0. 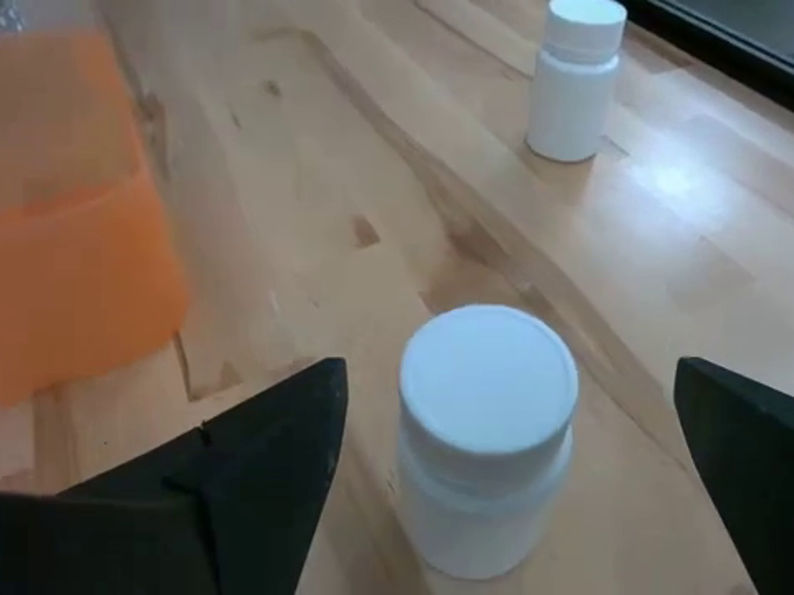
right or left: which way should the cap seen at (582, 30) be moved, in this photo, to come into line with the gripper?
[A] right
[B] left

B

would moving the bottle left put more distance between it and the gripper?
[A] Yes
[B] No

B

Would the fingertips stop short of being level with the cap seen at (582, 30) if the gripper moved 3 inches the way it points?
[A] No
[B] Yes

B

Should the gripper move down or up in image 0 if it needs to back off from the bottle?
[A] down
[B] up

A

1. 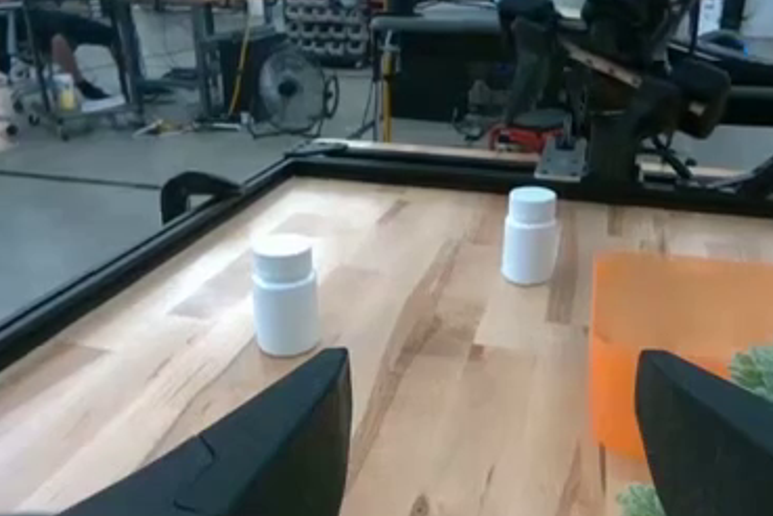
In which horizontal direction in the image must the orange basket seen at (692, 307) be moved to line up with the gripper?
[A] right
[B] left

B

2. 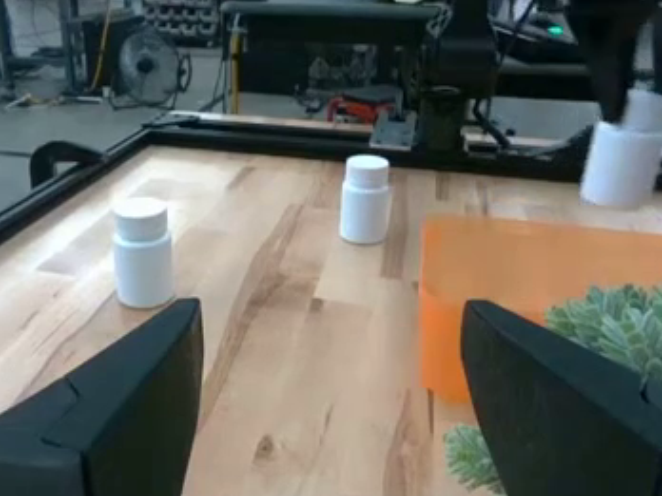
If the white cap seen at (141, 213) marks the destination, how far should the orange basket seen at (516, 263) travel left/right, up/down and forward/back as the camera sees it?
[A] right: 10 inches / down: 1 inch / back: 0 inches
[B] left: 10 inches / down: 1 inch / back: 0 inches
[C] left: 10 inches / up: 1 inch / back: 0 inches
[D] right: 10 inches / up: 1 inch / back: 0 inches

C

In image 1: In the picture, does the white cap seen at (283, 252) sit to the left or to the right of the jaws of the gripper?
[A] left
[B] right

A

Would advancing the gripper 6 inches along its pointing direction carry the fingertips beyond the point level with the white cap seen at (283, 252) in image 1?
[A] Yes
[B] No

B

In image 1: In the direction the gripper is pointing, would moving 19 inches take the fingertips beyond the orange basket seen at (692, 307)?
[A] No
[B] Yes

B

